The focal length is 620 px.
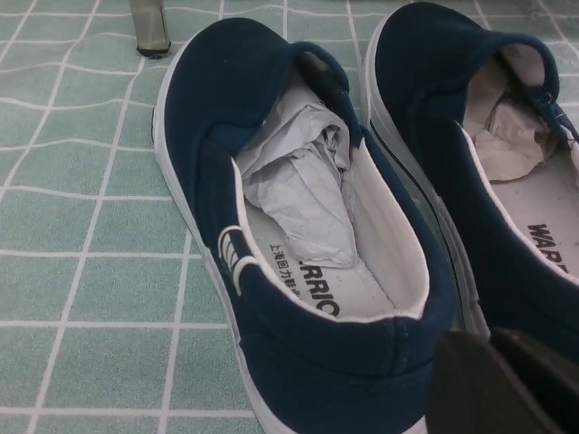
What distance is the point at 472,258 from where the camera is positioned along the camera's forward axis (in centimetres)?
24.4

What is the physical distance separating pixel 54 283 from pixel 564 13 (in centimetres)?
39.8

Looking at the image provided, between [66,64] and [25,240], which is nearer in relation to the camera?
[25,240]

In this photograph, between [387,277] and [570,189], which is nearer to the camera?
[387,277]

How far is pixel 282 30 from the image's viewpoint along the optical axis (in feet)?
1.43

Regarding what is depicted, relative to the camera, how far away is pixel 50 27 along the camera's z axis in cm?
43.6

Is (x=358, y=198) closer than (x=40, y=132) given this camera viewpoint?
Yes

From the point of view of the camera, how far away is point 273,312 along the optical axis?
0.18 meters

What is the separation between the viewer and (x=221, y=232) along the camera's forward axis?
21.0cm

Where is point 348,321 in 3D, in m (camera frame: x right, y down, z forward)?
(0.016, 0.028, 0.169)

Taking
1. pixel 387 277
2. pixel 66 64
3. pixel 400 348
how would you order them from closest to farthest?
pixel 400 348
pixel 387 277
pixel 66 64

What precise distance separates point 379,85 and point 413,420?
0.20 meters

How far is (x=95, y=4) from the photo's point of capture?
1.511 ft

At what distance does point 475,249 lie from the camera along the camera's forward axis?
239 millimetres

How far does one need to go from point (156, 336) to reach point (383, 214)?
0.344 feet

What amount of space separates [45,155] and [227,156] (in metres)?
0.14

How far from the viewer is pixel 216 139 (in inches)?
10.17

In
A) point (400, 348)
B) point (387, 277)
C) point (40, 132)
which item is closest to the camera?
point (400, 348)

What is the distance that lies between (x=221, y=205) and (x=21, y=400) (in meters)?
0.11

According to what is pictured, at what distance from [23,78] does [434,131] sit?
26.2 cm

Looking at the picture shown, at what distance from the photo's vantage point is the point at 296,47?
0.808 feet

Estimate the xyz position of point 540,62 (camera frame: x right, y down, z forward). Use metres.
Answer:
(0.100, -0.062, 0.258)

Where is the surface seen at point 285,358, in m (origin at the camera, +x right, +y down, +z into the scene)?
(-0.001, 0.042, 0.184)
